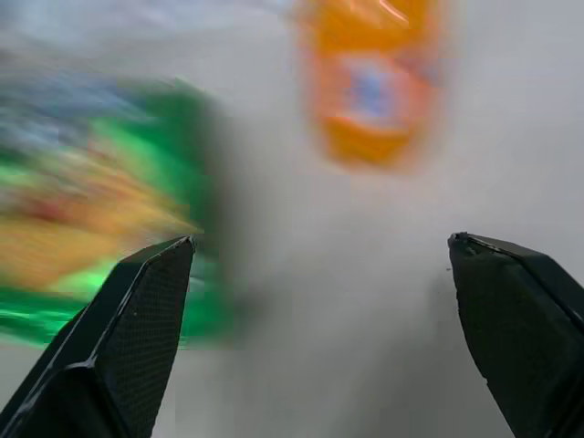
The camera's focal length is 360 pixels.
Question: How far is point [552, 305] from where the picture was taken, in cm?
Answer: 6.2 cm

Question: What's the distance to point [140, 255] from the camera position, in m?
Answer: 0.079 m

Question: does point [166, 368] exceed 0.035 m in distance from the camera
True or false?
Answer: True

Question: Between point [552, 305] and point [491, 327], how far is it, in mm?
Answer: 17 mm

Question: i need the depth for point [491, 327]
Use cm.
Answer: 7.7 cm

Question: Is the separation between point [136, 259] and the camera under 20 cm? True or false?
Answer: True

